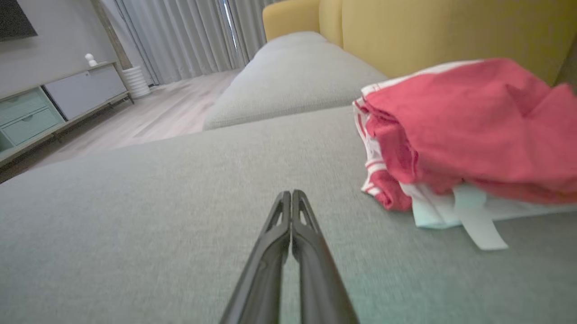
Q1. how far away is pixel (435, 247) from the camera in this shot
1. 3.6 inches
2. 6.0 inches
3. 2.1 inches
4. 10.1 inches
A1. 2

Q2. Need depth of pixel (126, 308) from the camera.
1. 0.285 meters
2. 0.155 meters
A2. 2

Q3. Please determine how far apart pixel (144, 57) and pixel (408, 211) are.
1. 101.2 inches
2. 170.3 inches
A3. 2

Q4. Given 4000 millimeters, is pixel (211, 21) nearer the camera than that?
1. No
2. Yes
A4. 2

